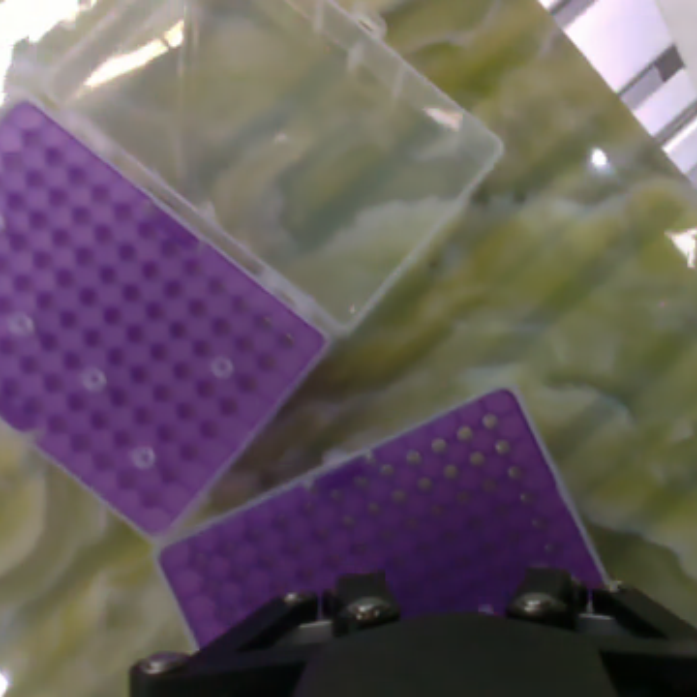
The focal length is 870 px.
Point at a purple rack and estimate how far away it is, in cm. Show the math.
Pixel: (107, 332)
Edges: (7, 422), (172, 216)
Size in pixels = √((172 - 7)² + (422 - 216)²) = 264 px
Real size ≈ 7.9 cm
Depth = focal length × real size / size in pixels = 870 × 7.9 / 264 = 26.0 cm
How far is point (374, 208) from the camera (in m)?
0.32
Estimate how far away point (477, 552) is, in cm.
27.2
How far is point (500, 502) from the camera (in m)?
0.27
